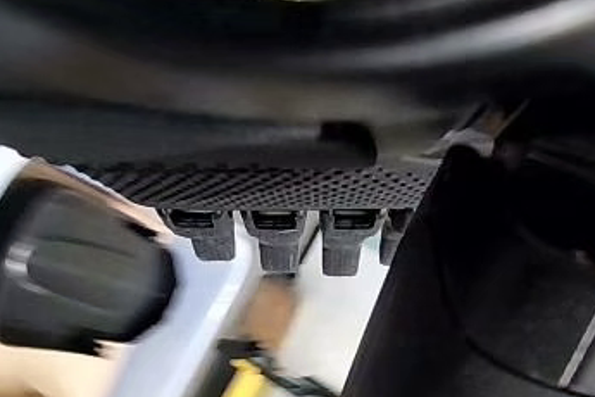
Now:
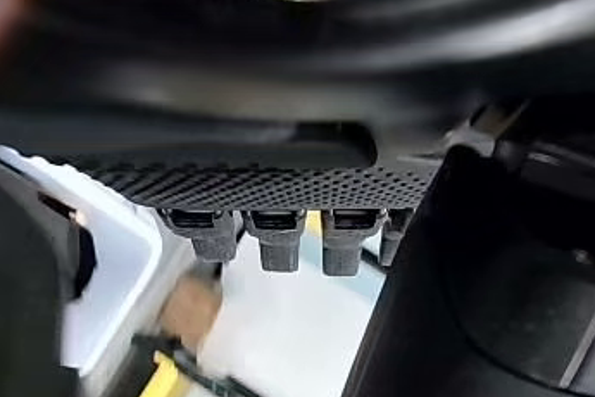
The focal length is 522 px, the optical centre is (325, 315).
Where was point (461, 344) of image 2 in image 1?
on the gripper
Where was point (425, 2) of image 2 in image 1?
on the gripper
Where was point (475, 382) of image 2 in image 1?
on the gripper
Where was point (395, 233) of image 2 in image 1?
on the gripper
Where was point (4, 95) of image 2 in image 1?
on the gripper
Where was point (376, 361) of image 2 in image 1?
on the gripper
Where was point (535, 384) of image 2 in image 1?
on the gripper
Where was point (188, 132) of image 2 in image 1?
on the gripper
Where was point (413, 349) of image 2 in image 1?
on the gripper
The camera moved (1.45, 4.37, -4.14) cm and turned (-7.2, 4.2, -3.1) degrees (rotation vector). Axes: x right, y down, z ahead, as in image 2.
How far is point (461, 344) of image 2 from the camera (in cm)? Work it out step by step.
In image 1: it moves with the camera, so can't triangulate
Depth: about 6.5 cm
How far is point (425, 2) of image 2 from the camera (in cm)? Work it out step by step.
In image 1: it moves with the camera, so can't triangulate
Depth: about 4.8 cm
